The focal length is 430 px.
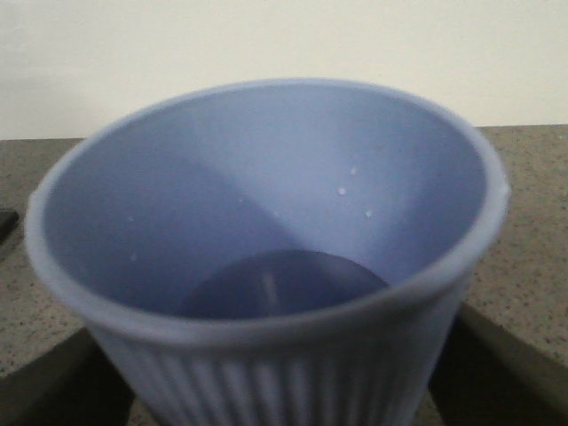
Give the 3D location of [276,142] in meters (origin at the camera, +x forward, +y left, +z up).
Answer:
(0.110, 0.003, 0.016)

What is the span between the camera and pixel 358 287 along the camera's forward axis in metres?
0.12

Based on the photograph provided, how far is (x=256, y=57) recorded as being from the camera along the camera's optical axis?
0.31m

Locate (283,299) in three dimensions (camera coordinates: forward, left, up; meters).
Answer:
(0.120, 0.001, -0.026)

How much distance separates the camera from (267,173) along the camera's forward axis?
0.374 feet

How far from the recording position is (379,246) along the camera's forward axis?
0.372 feet

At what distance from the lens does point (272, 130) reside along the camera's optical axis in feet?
0.36

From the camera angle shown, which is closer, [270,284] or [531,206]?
[270,284]

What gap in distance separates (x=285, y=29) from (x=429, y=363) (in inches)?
10.30

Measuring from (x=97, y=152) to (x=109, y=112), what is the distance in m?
0.28

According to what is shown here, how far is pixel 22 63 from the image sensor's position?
1.072ft

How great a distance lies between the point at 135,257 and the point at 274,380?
0.05m

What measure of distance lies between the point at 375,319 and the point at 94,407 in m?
0.06

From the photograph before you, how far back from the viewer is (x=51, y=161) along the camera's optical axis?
0.32m

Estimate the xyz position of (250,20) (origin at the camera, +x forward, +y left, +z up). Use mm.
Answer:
(294, 25, 123)

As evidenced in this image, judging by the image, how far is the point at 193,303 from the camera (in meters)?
0.12

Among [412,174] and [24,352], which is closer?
[412,174]

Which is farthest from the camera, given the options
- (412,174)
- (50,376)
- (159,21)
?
(159,21)

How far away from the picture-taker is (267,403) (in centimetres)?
6.0

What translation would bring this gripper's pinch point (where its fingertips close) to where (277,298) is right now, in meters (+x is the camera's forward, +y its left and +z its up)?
(0.003, 0.003, 0.006)

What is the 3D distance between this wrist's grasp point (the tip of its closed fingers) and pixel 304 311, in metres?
0.005

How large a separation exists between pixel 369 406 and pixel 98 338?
0.04 m

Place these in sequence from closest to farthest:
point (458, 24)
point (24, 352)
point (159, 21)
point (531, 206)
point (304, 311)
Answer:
point (304, 311), point (24, 352), point (531, 206), point (458, 24), point (159, 21)

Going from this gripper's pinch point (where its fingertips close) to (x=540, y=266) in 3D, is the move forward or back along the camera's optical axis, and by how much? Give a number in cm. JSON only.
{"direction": "forward", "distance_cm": 8.3}

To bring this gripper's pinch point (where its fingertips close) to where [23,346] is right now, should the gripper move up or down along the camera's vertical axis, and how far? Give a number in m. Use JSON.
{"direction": "down", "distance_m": 0.028}

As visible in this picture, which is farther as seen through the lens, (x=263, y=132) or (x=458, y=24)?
(x=458, y=24)

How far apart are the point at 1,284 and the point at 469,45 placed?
0.994ft
